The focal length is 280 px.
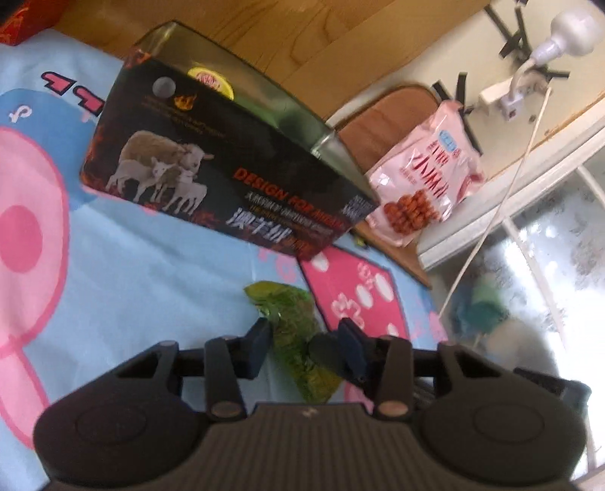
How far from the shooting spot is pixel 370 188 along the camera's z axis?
0.225m

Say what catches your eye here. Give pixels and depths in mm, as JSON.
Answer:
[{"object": "black open-topped box", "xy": [227, 181], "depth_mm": 150}, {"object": "green snack packet", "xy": [295, 332], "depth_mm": 159}]

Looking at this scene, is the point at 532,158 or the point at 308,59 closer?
the point at 308,59

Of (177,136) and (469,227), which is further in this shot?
(469,227)

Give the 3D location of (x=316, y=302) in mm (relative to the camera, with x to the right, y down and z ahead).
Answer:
(6, 34, 226)

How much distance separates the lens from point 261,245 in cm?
20.8

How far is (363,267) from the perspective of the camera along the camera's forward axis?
33.5cm

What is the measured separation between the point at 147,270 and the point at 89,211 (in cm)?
4.7

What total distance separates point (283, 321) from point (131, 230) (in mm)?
101

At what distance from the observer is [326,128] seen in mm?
269

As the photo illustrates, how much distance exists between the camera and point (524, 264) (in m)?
0.504

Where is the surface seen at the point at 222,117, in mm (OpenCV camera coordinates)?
(-42, -68, 117)

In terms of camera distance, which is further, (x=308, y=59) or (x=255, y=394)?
(x=308, y=59)

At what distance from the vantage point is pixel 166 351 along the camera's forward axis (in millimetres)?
81

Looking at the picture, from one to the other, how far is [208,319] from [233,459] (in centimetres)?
10.6

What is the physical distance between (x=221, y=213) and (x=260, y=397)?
0.367 ft

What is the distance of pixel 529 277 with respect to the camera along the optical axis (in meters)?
0.490

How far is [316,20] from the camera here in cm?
24.1
